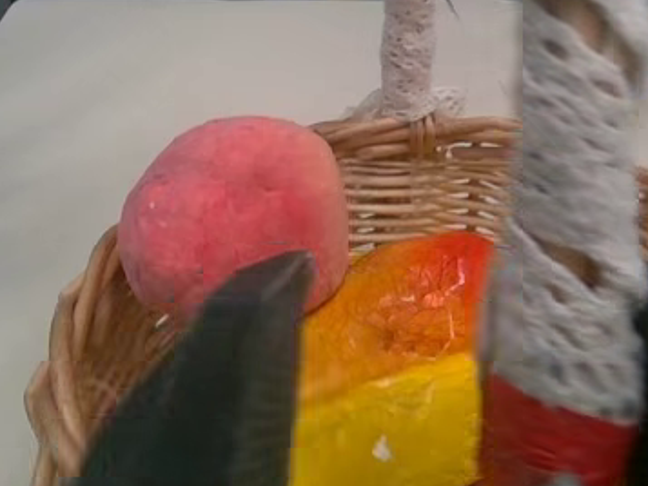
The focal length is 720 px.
Find the depth of pixel (429, 229). Use inches.
~10.9 inches

How far off is pixel (407, 207) from whoever took this picture? Use inches.
~10.8 inches

How much distance separates the camera from pixel (572, 213)? Use inches.
~2.6 inches

Checking: how far is pixel (274, 312) from my camera right now? Use inches.
~3.2 inches

Would pixel (578, 432) be more than 2 inches from the camera in this shot? Write 1 for yes and 0 for no.
1

So how far away from us is pixel (603, 57) in this picture? Use inches.
~2.6 inches

Would you say pixel (627, 104) sits under 4.4 inches away from the camera? Write 1 for yes and 0 for no.
1

